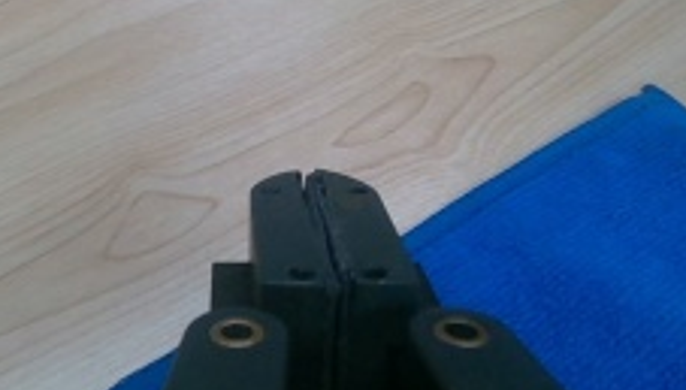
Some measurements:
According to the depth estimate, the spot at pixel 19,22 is 17.9 cm from the camera.
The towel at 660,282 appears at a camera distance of 17.6 cm.
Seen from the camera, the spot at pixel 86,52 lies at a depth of 17.9 cm.
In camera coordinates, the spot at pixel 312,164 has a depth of 17.8 cm.
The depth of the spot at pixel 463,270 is 16.8 cm.
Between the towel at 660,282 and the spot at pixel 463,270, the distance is 4.9 cm.
